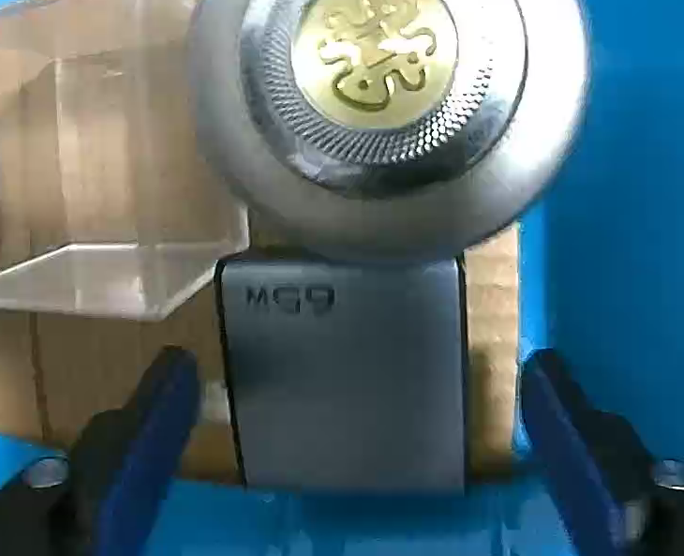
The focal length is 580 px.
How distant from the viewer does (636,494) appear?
71 millimetres

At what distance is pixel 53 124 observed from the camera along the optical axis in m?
0.146

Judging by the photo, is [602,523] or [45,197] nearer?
[602,523]

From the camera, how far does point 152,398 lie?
0.100 m

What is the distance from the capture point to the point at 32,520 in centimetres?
6.9

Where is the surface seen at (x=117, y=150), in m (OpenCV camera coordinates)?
(-0.061, -0.033, 0.144)

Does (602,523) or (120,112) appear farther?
(120,112)

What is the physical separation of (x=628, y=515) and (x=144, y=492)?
0.247 ft

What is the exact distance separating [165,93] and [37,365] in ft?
0.315

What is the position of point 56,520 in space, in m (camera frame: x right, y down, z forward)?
(-0.042, 0.037, 0.072)

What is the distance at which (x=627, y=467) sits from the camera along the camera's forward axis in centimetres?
7.8

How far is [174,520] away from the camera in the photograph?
165mm

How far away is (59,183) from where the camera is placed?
0.150m

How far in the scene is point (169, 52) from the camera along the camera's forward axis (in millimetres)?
138

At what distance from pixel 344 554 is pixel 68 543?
0.329 ft

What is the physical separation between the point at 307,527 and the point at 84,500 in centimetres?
9.7

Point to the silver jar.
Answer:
(386, 63)
